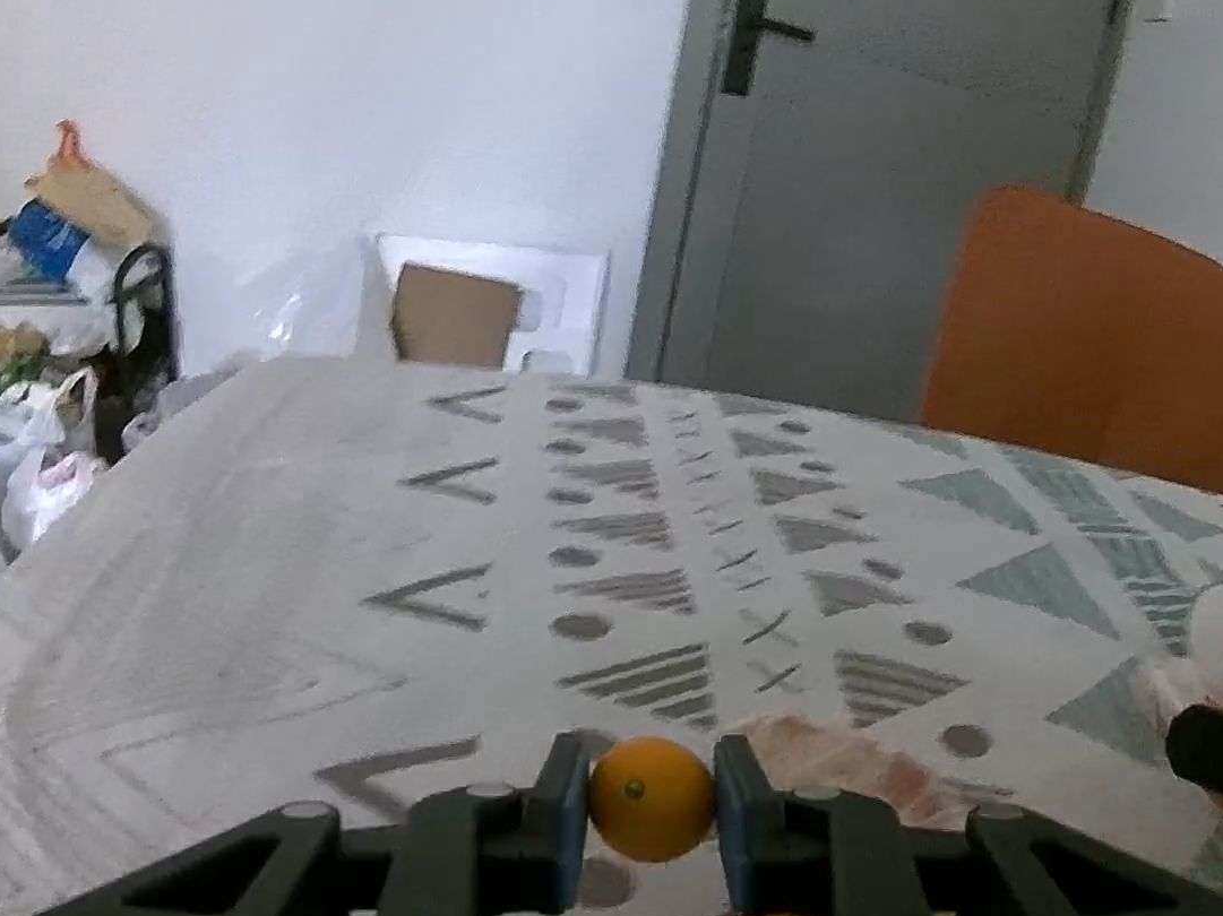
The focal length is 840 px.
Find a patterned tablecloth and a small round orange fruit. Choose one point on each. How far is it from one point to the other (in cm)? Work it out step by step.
Patterned tablecloth: at (237, 594), depth ~ 26.9 cm
Small round orange fruit: at (652, 797), depth ~ 13.1 cm
Gap in the image plane ~ 14.9 cm
Depth gap = 26.9 - 13.1 = 13.8 cm
Distance = sqrt(gap in the image plane**2 + depth gap**2) = sqrt(14.9**2 + 13.8**2) = 20.3 cm
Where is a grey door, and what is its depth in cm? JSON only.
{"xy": [904, 85], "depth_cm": 142.6}
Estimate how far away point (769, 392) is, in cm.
176.7
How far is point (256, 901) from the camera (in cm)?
7.0
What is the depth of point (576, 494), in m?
0.36
